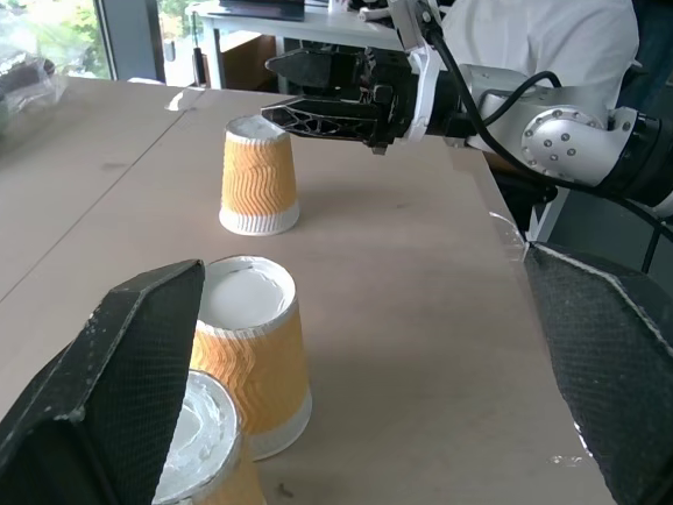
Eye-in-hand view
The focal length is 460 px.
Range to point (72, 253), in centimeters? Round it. approx. 35 cm
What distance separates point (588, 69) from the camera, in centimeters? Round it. approx. 83 cm
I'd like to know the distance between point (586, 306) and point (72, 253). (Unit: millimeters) approx. 370 mm
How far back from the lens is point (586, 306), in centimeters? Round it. approx. 8 cm
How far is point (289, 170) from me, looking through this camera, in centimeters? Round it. approx. 37 cm
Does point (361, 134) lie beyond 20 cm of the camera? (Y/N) Y
